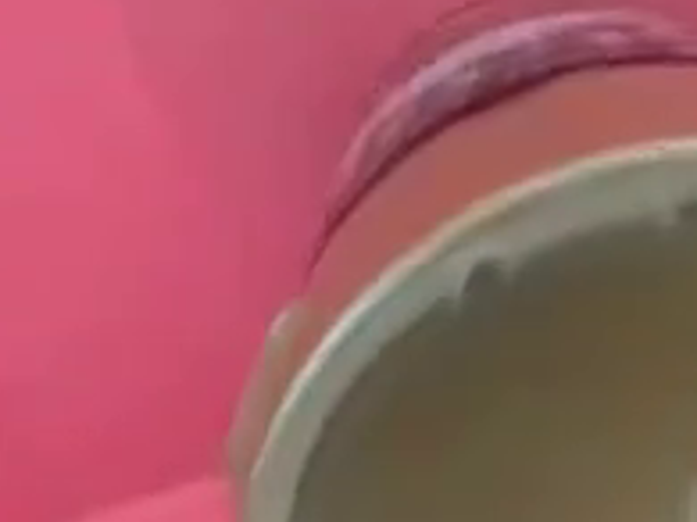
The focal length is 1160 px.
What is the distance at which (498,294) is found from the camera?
68 mm

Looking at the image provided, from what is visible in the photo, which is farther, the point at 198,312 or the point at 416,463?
the point at 198,312

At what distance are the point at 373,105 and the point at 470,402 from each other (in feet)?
0.314

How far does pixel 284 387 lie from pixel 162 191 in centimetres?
11.5

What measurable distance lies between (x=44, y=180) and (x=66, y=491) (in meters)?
0.053

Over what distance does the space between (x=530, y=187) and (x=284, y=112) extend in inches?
4.46

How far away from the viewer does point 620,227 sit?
2.61 inches

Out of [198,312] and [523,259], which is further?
[198,312]

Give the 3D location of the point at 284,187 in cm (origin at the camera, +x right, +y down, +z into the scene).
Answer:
(-0.9, -1.1, 17.9)

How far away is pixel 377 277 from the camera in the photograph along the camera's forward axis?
0.068 meters

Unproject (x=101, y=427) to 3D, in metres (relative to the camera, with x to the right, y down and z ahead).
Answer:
(-0.040, 0.028, 0.194)

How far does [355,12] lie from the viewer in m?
0.171

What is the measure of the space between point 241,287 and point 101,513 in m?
0.048

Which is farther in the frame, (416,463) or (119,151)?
(119,151)

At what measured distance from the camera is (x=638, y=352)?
6.9 centimetres

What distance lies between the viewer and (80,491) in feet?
0.647

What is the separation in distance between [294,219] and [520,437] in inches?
4.43

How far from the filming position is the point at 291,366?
70mm

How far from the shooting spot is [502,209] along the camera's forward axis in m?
0.066

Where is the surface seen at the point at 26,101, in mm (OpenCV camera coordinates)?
(-46, -22, 178)

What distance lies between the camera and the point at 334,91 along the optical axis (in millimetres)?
175
